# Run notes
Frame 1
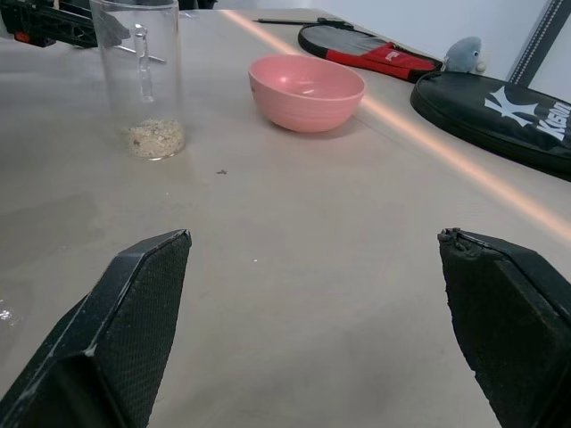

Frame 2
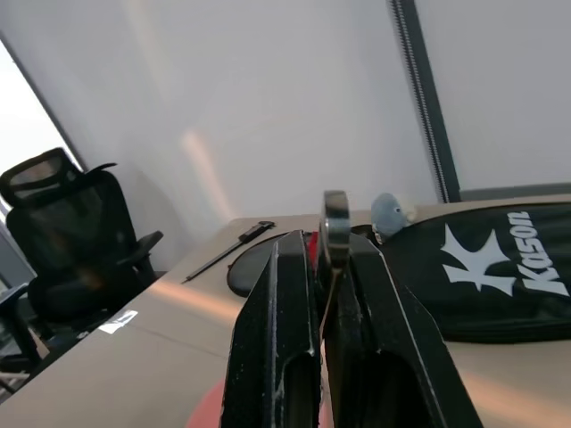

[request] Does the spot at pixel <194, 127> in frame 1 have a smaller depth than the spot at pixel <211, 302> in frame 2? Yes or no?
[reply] Yes.
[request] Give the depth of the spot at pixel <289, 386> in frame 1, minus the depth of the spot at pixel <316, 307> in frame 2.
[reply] 0.109m.
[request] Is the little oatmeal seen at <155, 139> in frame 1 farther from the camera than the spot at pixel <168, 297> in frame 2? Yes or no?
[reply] No.
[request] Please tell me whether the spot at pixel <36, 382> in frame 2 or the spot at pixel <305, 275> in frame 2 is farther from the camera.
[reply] The spot at pixel <36, 382> in frame 2.
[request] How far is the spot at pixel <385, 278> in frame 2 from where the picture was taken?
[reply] About 0.071m.
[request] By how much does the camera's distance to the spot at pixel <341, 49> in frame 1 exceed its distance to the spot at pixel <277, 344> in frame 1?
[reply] About 0.430m.
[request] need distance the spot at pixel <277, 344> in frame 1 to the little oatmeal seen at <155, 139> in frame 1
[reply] About 0.228m.
